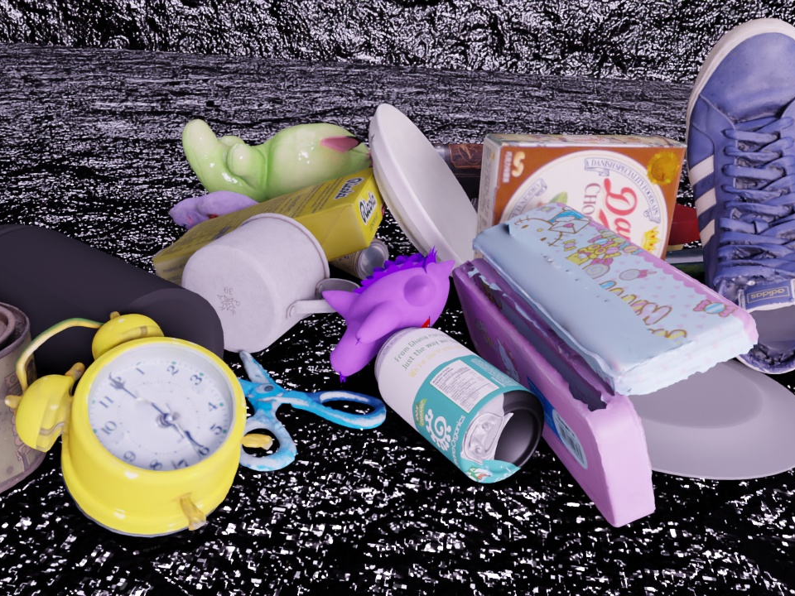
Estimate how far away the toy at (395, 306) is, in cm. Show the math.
Edge pixels: (330, 353), (449, 278)
Real size: about 9.1 cm
Apparent size = sqrt((449 - 330)^2 + (353 - 278)^2) = 141 px
Focal length: about 760 px
Depth = focal length * real size / apparent size = 760 * 9.1 / 141 = 49.0 cm
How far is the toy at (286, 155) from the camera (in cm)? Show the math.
Edge pixels: (187, 159), (370, 164)
Real size: about 19.8 cm
Apparent size = sqrt((370 - 187)^2 + (164 - 159)^2) = 183 px
Depth = focal length * real size / apparent size = 760 * 19.8 / 183 = 82.2 cm
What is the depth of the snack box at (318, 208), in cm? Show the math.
Edge pixels: (156, 273), (382, 205)
Real size: about 19.6 cm
Apparent size = sqrt((382 - 156)^2 + (273 - 205)^2) = 236 px
Depth = focal length * real size / apparent size = 760 * 19.6 / 236 = 63.1 cm
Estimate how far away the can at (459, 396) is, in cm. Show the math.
Edge pixels: (388, 338), (526, 461)
Real size: about 10.4 cm
Apparent size = sqrt((526 - 388)^2 + (461 - 338)^2) = 185 px
Depth = focal length * real size / apparent size = 760 * 10.4 / 185 = 42.7 cm
